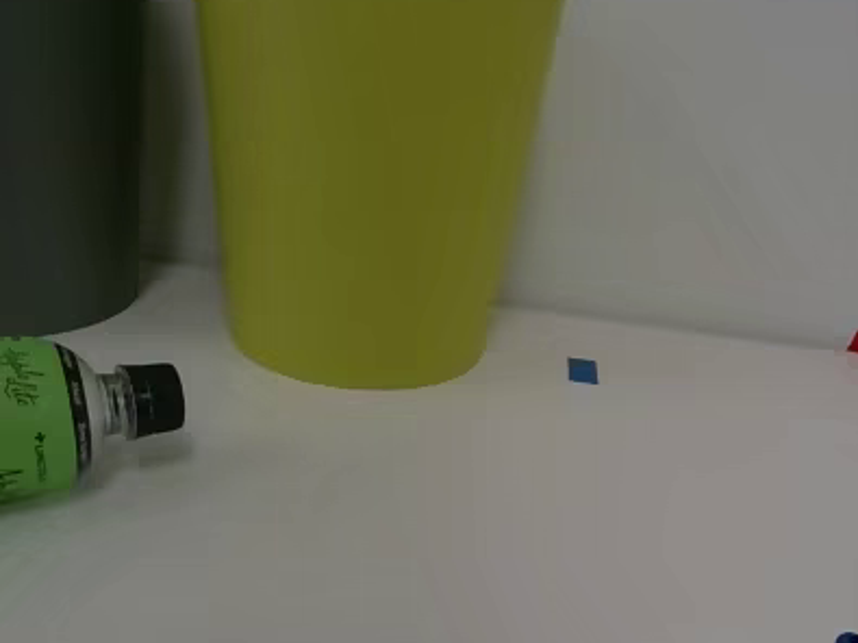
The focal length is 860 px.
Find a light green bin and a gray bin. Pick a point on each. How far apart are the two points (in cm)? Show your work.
Light green bin: at (368, 137), depth ≈ 40.6 cm
Gray bin: at (66, 116), depth ≈ 43.7 cm
Difference across the image ≈ 16.4 cm
Depth difference = 43.7 − 40.6 = 3.1 cm
Straight-line distance = √(difference across the image² + depth difference²) = √(16.4² + 3.1²) = 16.7 cm
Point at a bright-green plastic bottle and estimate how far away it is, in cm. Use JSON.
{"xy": [66, 413], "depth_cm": 32.5}
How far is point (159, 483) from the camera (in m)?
0.373
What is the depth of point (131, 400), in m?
0.353
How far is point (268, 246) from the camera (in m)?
0.447
